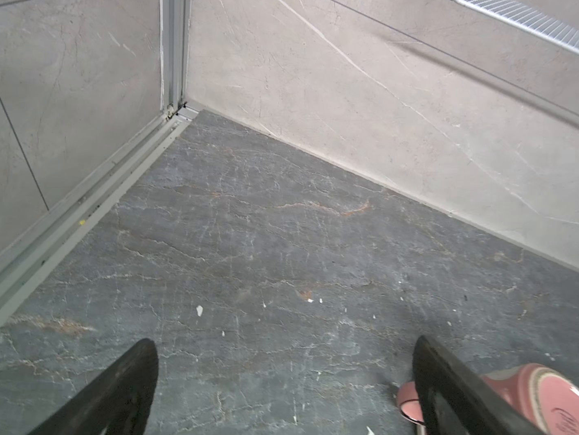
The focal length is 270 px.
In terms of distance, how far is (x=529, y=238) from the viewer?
586mm

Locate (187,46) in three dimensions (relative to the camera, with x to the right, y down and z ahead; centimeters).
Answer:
(-18.0, -28.2, 46.6)

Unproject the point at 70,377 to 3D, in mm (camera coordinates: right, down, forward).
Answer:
(-182, 123, 235)

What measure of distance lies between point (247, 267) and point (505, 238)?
53.0 centimetres

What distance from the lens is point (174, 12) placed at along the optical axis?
0.414m

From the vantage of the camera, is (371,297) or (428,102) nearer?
(371,297)

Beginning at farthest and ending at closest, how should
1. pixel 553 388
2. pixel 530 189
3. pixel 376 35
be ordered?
pixel 530 189
pixel 376 35
pixel 553 388

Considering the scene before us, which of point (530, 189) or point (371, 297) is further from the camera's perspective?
point (530, 189)

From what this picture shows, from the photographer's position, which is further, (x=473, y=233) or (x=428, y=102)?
(x=473, y=233)

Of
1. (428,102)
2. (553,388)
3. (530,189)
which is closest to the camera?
(553,388)

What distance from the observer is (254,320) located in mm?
309

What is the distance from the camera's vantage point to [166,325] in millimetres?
279

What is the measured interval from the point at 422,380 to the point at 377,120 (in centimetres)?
46.2

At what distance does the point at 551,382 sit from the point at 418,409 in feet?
0.358

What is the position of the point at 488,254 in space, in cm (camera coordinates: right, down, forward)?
(36.4, 6.2, 51.1)

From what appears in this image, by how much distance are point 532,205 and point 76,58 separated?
766 mm

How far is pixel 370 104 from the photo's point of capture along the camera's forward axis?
471mm

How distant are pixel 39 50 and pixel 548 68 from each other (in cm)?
63.3

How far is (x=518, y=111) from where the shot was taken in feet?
1.413

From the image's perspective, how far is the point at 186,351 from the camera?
0.272m

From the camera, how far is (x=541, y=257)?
556 millimetres

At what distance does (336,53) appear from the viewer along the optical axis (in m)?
0.429

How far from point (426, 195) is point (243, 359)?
47.0cm
